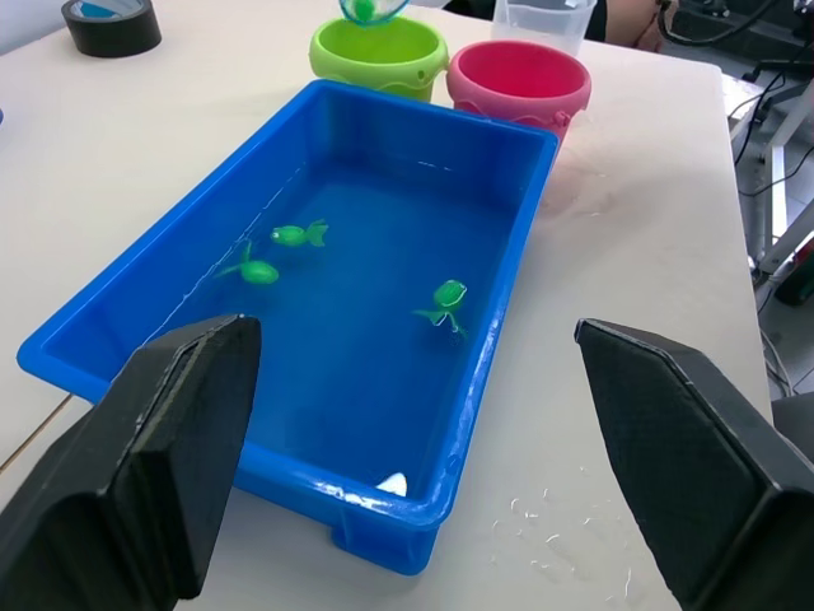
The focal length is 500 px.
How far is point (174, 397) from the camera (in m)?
0.064
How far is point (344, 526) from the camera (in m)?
0.210
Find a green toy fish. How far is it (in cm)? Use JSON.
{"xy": [256, 273], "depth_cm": 31.0}
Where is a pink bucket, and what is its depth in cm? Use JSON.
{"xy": [527, 83], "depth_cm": 44.2}
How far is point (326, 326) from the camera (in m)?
0.294
